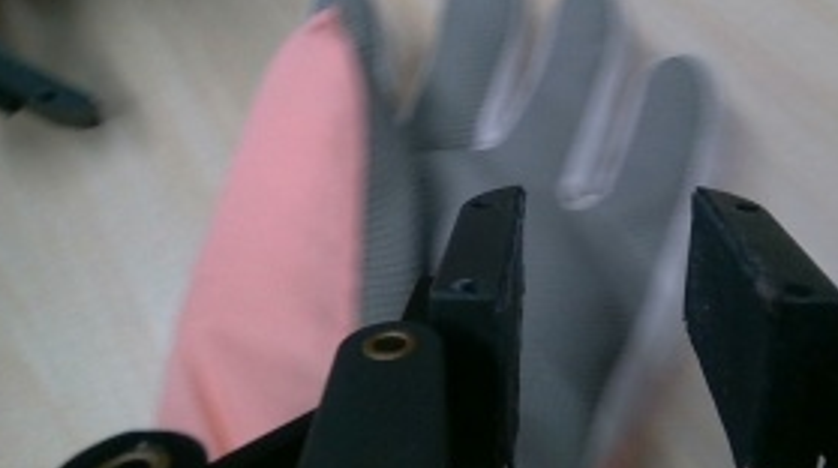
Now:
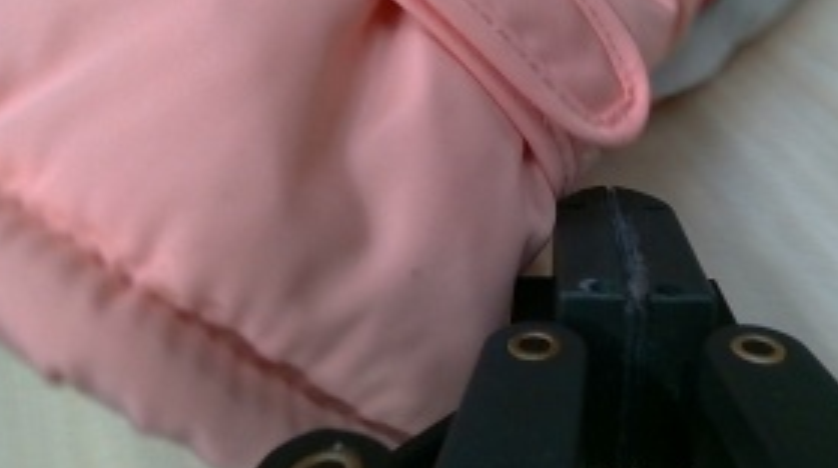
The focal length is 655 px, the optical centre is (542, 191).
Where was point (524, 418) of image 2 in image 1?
on the gripper
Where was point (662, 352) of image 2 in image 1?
on the gripper
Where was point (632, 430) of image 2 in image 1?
moved
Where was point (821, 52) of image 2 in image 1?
hidden
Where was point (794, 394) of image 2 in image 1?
on the gripper
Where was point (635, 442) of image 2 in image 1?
moved
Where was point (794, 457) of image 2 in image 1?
on the gripper
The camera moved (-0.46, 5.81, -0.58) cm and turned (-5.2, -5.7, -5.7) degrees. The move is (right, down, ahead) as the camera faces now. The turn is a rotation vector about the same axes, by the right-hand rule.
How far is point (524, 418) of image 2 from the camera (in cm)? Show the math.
In image 1: it moves with the camera, so can't triangulate
Depth by eye ≈ 5.9 cm
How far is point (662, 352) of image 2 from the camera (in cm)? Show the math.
In image 1: it moves with the camera, so can't triangulate
Depth by eye ≈ 7.6 cm
